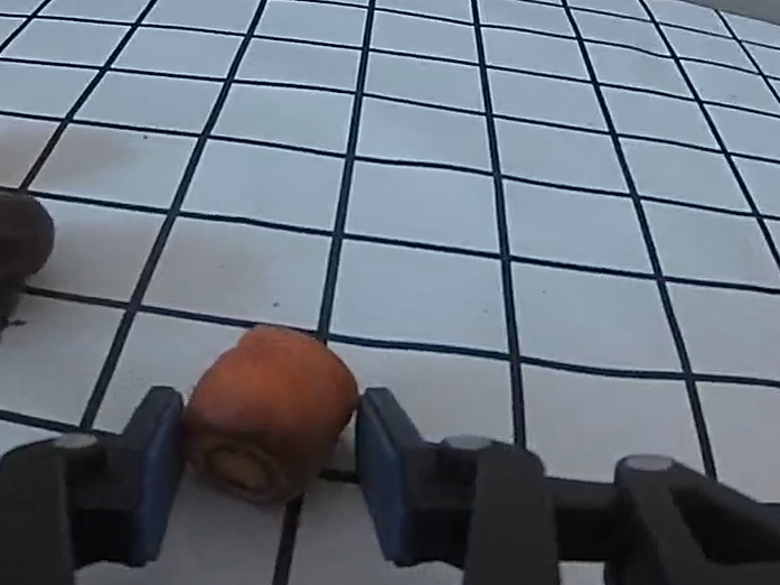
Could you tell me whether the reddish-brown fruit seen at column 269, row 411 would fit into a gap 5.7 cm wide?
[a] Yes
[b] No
a
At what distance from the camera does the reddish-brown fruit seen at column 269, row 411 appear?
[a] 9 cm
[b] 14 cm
b
